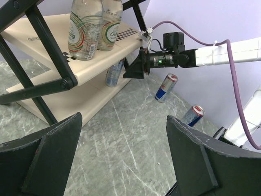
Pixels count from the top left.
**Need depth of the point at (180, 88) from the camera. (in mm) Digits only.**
891

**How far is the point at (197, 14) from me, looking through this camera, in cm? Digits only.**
73.1

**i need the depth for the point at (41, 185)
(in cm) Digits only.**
8.5

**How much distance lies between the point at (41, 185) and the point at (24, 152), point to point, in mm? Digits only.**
26

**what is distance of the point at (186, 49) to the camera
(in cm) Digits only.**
81.2

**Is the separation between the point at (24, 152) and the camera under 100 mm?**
yep

